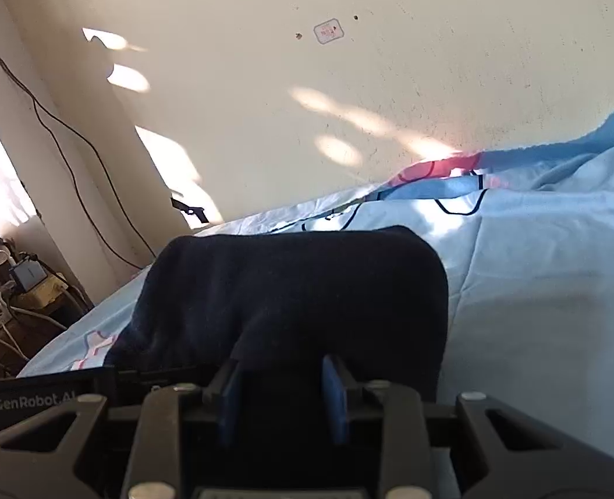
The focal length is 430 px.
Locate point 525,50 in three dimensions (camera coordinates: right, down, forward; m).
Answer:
(0.201, -0.185, 0.328)

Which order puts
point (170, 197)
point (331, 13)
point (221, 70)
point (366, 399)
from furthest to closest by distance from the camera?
point (170, 197)
point (221, 70)
point (331, 13)
point (366, 399)

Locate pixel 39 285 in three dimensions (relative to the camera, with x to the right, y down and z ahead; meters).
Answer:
(-0.492, 0.061, 0.679)

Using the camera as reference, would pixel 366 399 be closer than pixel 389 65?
Yes

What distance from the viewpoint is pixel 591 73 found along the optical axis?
30.4 cm

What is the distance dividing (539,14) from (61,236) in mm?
794

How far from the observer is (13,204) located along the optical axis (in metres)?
0.679

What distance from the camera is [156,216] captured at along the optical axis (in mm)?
719

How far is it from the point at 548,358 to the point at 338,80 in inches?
13.96

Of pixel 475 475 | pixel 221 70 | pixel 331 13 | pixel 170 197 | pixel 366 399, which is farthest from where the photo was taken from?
pixel 170 197

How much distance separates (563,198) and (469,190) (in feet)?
0.389

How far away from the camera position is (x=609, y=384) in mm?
161

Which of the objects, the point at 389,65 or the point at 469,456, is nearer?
the point at 469,456

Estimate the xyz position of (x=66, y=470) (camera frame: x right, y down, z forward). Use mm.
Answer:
(-38, 35, 54)

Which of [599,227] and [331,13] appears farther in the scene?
[331,13]

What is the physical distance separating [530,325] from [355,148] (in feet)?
0.993

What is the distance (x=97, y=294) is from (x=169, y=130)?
1.143 ft

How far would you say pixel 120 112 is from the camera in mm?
628

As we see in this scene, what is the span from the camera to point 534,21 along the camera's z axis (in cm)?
30.9

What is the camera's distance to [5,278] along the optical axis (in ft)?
2.277

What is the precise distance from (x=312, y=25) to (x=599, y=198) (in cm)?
33.1

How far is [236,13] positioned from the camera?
0.451 meters

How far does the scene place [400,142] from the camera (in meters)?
0.445
